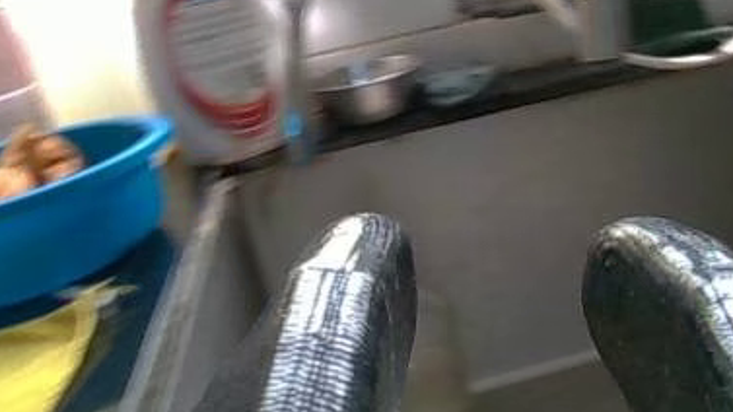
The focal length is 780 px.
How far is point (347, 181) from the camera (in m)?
0.552
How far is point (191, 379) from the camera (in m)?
0.316
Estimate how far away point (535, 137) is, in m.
0.570
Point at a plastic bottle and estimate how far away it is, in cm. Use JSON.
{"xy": [207, 32], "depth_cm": 50.5}
